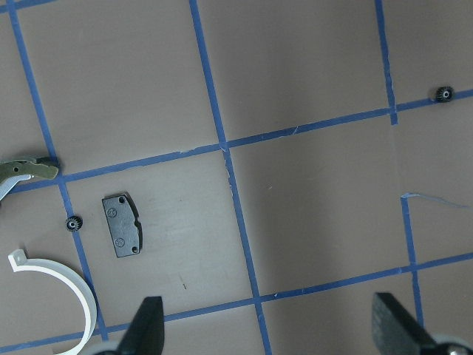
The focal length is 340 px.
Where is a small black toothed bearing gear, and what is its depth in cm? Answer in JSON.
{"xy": [444, 95], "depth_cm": 47.1}
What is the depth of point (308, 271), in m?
0.515
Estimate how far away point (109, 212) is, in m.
0.487
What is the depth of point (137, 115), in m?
0.477
